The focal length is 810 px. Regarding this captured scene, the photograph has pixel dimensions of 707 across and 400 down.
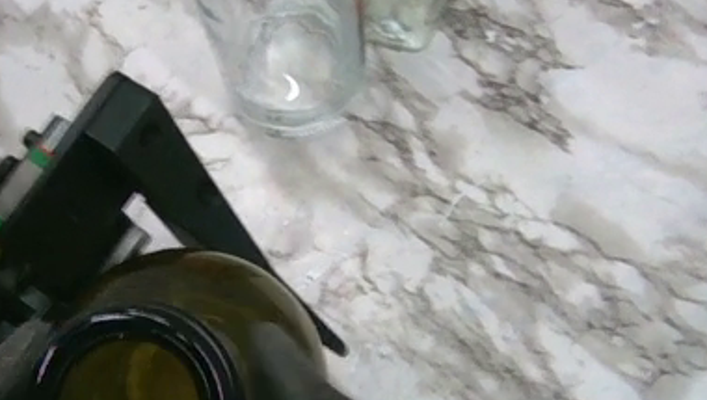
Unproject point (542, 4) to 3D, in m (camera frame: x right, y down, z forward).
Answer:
(0.116, -0.124, 0.557)

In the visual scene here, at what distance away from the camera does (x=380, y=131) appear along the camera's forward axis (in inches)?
20.76

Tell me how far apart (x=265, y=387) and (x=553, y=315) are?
0.388 metres

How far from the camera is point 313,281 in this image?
0.491m

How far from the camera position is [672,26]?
0.545 metres

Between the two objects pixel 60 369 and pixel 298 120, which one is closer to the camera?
pixel 60 369

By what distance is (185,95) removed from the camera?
0.545 meters

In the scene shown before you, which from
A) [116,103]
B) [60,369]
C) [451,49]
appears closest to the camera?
[60,369]

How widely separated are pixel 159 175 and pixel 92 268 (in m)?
0.044

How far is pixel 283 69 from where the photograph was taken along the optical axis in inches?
17.98

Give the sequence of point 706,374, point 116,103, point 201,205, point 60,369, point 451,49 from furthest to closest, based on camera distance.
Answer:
point 451,49 → point 706,374 → point 201,205 → point 116,103 → point 60,369

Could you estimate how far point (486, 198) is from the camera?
50.7 centimetres

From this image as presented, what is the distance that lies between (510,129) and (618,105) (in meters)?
0.063

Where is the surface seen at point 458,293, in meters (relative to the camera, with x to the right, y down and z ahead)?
(0.058, 0.054, 0.485)

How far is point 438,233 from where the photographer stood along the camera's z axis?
49.9 centimetres

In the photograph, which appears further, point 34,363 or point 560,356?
point 560,356

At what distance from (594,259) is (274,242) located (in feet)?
0.597

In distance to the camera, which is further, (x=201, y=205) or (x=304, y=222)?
(x=304, y=222)

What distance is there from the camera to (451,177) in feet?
1.682

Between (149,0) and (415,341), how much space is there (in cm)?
30.8

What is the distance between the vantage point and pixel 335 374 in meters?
0.469

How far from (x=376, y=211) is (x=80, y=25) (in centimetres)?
26.1

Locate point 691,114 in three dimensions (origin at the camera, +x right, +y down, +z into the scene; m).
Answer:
(0.192, -0.049, 0.521)
